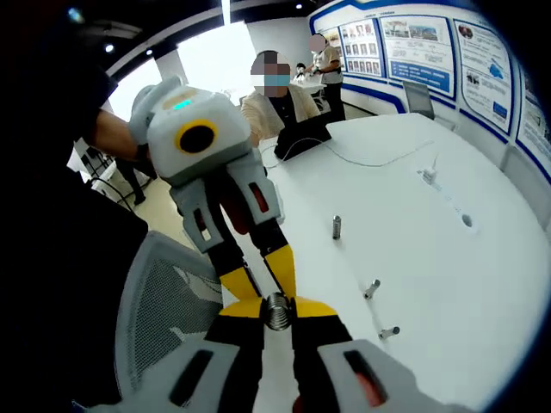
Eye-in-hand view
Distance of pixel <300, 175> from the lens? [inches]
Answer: It's about 19.9 inches away.
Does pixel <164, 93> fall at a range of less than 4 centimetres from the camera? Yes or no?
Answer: No
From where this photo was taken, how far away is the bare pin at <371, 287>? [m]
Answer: Estimated at 0.218 metres.
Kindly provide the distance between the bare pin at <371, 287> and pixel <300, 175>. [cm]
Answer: It's about 36.5 centimetres.
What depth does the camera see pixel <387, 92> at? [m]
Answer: Roughly 1.919 metres.
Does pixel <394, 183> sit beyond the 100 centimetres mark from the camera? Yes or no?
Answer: No
